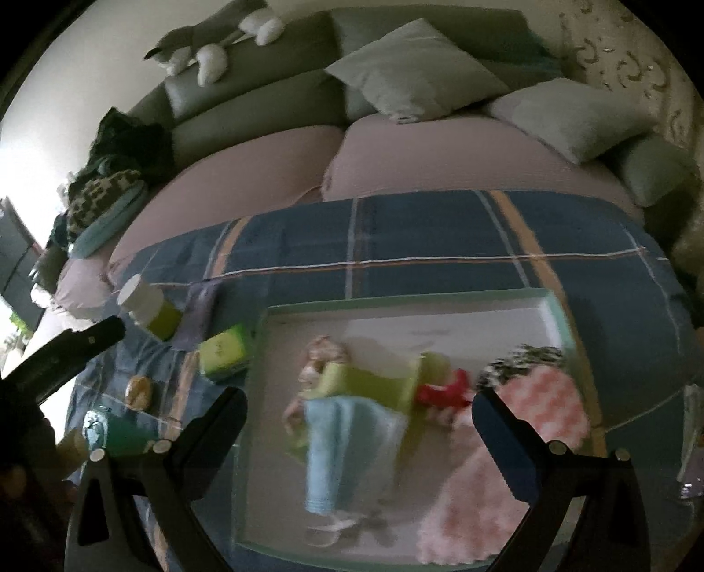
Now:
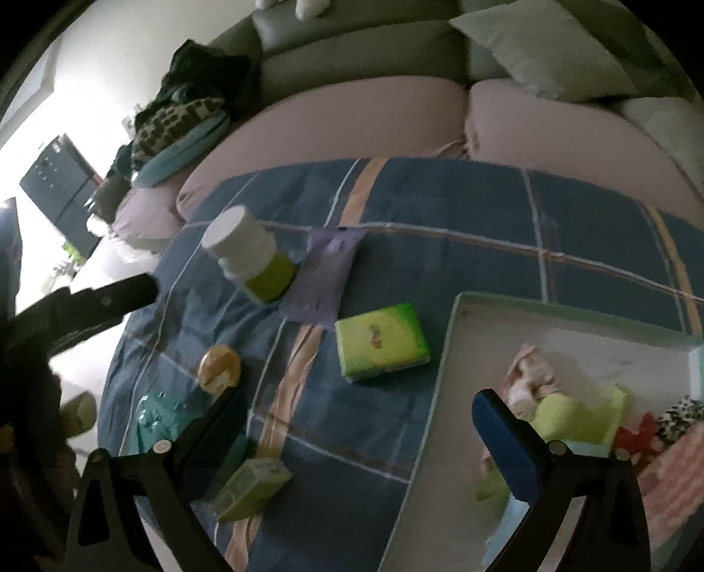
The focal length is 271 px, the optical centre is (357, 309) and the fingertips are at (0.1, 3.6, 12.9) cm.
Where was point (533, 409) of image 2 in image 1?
[317, 379]
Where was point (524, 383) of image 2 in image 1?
[312, 362]
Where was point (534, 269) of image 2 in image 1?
[342, 278]
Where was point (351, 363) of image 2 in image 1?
[206, 369]
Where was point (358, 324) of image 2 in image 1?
[210, 343]
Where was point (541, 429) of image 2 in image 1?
[320, 393]
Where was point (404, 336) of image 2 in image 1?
[236, 346]
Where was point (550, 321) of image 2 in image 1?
[349, 314]
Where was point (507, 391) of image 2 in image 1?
[302, 370]
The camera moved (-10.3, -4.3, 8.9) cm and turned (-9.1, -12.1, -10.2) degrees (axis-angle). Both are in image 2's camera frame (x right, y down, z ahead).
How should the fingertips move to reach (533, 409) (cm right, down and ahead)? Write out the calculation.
In image 1: (317, 379)
Lens distortion: too large to triangulate
Depth ≈ 13.5 cm
Right of the camera ≈ 11.1 cm
Down from the camera ≈ 6.2 cm
From the fingertips = (right, down, depth) − fingertips = (11.1, 6.2, 13.5) − (0.1, 3.6, 12.9) = (11.0, 2.6, 0.6) cm
Would closing now pinch that exact spot? no
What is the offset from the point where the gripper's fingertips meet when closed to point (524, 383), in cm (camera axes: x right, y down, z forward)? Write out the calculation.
In image 1: (312, 362)
Lens distortion: too large to triangulate
Depth ≈ 14.8 cm
Right of the camera ≈ 10.9 cm
Down from the camera ≈ 4.8 cm
From the fingertips = (right, down, depth) − fingertips = (10.9, 4.8, 14.8) − (0.1, 3.6, 12.9) = (10.8, 1.2, 1.9) cm
Would closing now pinch that exact spot? no
